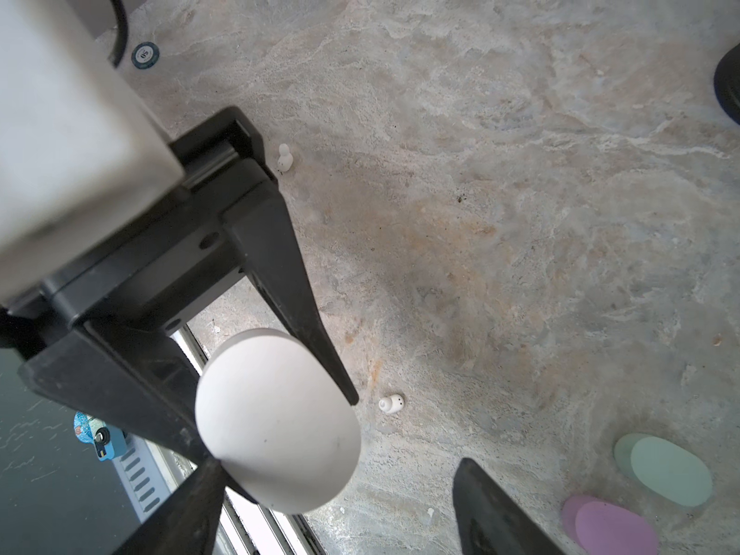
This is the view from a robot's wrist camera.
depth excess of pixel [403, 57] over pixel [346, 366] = 10cm
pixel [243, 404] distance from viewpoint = 9cm
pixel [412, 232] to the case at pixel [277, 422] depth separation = 27cm
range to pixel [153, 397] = 8cm
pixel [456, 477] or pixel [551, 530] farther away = Pixel [551, 530]
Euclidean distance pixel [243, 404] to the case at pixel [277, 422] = 1cm
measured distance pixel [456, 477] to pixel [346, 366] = 24cm
